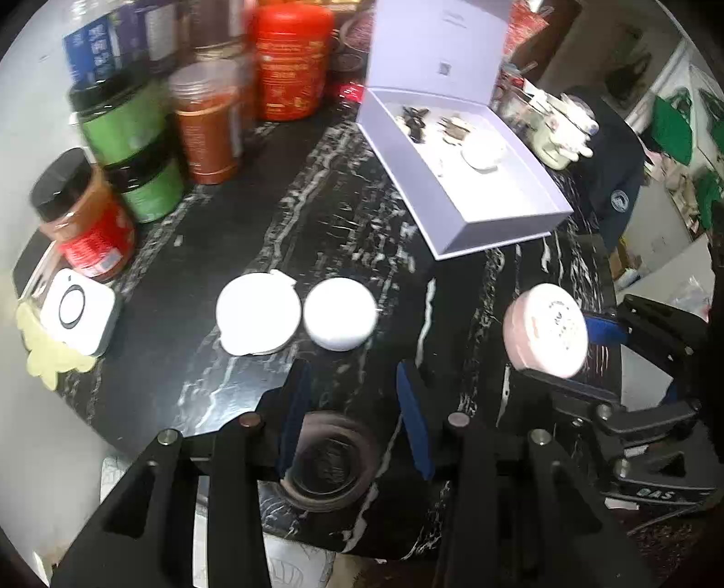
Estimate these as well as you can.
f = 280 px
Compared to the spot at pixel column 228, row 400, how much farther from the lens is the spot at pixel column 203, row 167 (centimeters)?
4.3 cm
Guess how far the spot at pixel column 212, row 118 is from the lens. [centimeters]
17.5 cm
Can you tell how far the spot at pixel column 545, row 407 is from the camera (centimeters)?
10.3 cm
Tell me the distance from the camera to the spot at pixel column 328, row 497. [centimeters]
16.2 cm
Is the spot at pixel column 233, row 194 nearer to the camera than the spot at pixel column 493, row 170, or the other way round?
The spot at pixel column 233, row 194
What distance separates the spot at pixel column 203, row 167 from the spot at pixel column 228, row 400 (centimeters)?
20.9 cm
